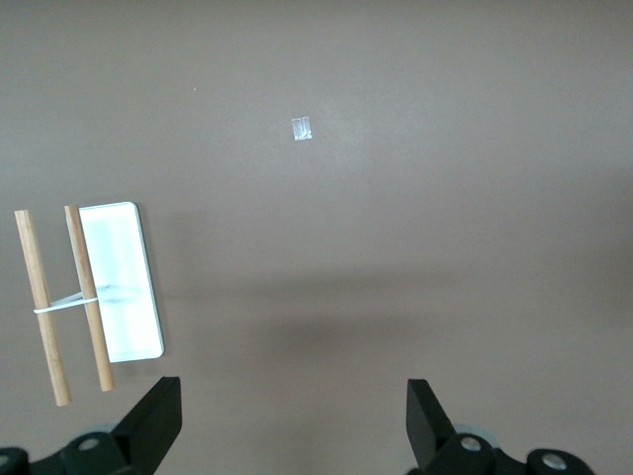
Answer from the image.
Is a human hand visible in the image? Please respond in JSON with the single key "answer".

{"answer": "no"}

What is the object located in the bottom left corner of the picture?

It is a black finger of a gripper.

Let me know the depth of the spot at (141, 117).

about 54.8 cm

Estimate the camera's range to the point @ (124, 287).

about 57.9 cm

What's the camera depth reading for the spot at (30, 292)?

about 59.1 cm

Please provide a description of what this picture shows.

Two wooden rods joined by a pale band and a white rectangular object with rounded corners are on a plain greyish-brown surface, with a small shiny patch farther up and black gripper fingers at the bottom edge.

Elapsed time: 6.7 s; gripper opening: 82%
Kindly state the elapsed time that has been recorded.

6.7 s

